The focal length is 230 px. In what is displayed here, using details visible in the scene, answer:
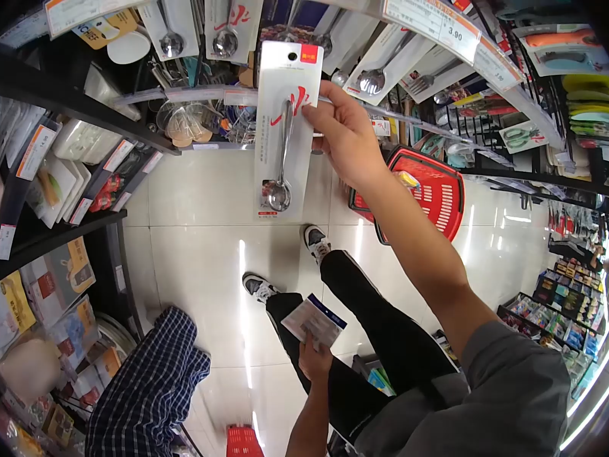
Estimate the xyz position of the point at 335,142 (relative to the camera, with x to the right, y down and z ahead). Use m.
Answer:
(0.031, -0.086, 0.222)

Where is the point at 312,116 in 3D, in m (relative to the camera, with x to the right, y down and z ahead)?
(0.010, -0.116, 0.223)

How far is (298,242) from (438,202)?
0.666m

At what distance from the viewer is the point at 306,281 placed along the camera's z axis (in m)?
1.024

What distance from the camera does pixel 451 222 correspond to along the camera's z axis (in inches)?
34.15

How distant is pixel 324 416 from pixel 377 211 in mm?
449

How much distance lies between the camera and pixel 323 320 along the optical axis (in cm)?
67.4

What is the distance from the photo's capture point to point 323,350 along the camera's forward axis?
0.559 m

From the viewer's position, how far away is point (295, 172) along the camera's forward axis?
27.5cm

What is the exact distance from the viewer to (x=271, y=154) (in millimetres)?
259

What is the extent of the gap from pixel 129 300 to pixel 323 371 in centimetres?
80.9

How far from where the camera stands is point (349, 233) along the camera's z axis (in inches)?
40.72

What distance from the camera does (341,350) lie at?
1180 mm

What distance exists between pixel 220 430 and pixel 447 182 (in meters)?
2.028

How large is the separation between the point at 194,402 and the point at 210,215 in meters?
1.158

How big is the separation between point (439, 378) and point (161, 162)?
1.130 metres

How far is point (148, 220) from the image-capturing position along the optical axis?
0.802 meters

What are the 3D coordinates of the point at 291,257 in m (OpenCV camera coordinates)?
(-0.057, 0.132, 1.046)
